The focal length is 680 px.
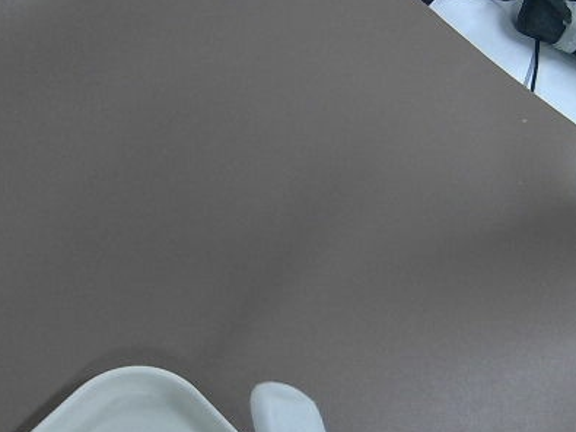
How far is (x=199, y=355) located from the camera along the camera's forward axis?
0.975 feet

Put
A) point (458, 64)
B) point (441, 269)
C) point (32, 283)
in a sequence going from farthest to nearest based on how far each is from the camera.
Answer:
point (458, 64) > point (441, 269) > point (32, 283)

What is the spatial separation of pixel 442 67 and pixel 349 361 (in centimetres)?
19.3

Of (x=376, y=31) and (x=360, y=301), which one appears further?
(x=376, y=31)

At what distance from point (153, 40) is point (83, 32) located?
3.6 cm

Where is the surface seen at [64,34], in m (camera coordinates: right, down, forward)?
(-0.115, -0.093, 0.344)

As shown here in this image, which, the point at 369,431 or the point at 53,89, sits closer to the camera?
the point at 369,431

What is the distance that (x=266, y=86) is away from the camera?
367mm

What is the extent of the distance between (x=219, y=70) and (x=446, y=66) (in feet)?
0.464

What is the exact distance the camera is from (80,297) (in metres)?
0.293

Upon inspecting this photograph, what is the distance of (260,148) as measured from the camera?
13.80 inches

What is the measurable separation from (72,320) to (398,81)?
22.7 cm

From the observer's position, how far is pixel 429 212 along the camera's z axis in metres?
0.364

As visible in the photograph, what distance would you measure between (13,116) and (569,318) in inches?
11.77

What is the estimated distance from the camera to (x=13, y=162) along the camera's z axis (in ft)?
1.011

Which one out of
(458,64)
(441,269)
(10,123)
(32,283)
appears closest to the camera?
(32,283)

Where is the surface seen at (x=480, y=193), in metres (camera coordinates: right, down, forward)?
(0.106, -0.012, 0.379)

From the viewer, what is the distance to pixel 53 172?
31.2cm

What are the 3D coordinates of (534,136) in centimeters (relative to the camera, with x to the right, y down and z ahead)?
(14.5, -4.7, 40.6)

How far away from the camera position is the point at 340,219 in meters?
0.346

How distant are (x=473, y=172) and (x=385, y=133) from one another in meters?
0.054

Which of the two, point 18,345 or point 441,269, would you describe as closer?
point 18,345

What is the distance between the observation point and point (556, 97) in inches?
23.30
